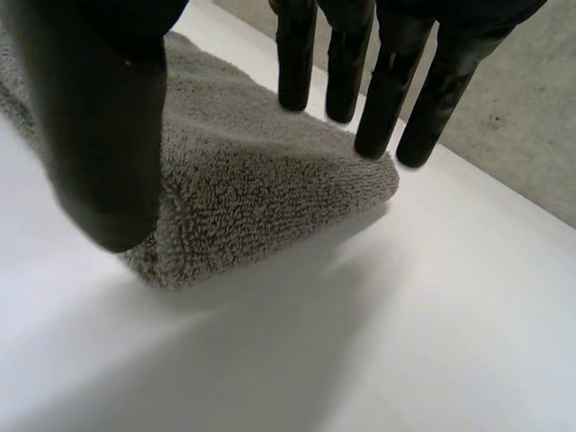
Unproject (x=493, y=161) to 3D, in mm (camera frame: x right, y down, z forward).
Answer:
(337, -83, 568)

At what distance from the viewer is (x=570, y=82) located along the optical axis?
491 mm

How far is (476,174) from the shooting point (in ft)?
1.765

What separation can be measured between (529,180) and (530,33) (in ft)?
0.698

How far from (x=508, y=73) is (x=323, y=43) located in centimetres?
33.3

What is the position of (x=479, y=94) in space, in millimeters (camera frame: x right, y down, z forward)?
(310, -188, 560)

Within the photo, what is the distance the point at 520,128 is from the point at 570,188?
4.43 inches

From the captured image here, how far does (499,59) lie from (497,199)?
229 millimetres

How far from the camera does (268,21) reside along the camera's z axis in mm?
764

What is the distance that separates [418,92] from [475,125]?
11.2 cm

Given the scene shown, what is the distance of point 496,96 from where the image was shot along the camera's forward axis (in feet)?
1.793

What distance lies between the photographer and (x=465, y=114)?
57.7cm

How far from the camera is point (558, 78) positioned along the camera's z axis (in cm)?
49.8

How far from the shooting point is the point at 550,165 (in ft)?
1.719

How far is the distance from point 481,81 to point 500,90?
3.3 centimetres

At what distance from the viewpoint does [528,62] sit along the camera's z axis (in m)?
0.514

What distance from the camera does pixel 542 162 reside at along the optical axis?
20.85 inches

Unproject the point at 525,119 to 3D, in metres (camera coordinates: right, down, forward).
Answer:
(0.363, -0.142, 0.530)
